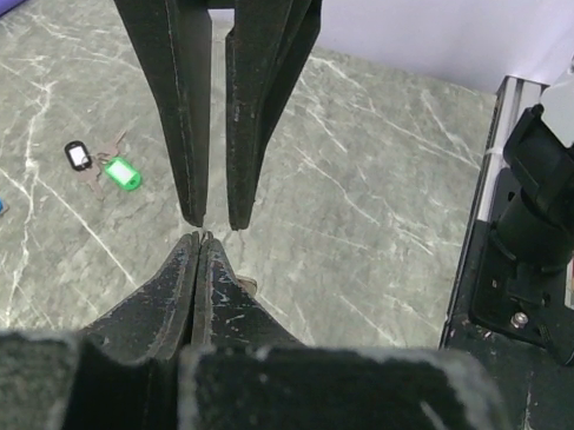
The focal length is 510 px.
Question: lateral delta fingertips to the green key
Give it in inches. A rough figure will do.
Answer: Left by 4 inches

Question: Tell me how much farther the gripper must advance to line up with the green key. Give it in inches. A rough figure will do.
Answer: 11 inches

